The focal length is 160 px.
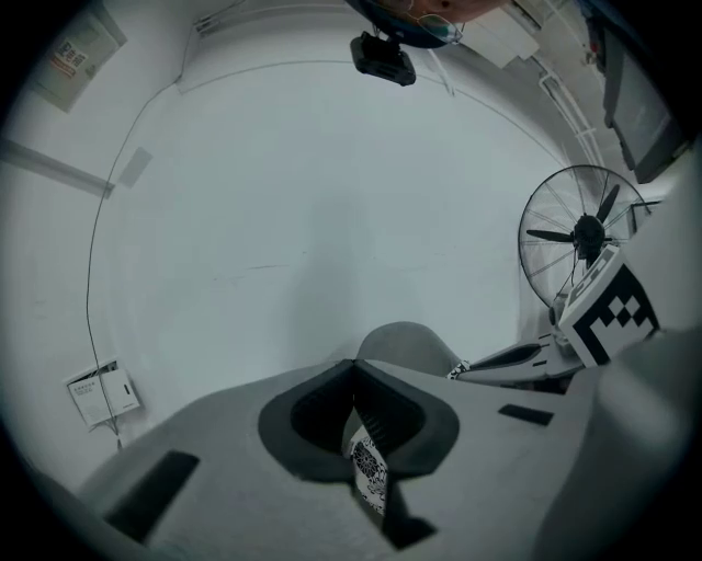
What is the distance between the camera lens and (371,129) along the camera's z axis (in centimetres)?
54.7

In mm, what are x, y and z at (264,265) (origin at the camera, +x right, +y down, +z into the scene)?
(-288, -46, 516)

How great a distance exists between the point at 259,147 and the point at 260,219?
1.001ft

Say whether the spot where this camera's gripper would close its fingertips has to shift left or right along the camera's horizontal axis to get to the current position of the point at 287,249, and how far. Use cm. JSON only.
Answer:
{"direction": "left", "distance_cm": 21.8}

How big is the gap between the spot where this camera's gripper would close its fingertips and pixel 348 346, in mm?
496

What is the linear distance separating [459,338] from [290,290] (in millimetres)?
737

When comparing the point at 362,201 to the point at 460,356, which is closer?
the point at 362,201

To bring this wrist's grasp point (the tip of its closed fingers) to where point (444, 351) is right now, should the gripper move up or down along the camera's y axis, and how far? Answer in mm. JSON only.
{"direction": "down", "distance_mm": 184}

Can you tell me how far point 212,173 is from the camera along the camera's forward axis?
45.9 cm

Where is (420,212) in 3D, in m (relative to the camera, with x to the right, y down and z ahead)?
(0.272, -0.266, 0.596)

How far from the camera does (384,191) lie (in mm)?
569

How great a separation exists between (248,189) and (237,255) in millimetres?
243

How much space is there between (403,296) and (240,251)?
59.8cm

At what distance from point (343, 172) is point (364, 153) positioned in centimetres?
12.4

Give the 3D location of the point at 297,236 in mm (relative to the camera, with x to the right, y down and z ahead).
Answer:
(-178, -146, 530)

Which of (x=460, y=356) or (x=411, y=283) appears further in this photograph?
(x=460, y=356)

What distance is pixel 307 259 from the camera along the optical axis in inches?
21.21

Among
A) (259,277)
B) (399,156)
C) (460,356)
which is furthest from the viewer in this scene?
(460,356)

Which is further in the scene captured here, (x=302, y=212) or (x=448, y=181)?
(x=448, y=181)

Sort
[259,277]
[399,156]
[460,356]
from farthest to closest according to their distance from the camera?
[460,356] → [399,156] → [259,277]

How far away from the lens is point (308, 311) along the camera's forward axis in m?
0.546

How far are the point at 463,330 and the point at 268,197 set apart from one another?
0.960 metres

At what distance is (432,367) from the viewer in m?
0.478

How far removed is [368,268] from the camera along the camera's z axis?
573 mm

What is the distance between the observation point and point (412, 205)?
0.590 m

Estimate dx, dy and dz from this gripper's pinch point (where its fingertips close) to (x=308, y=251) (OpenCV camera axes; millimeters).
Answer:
(-149, -147, 429)

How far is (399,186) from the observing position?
57.7 centimetres
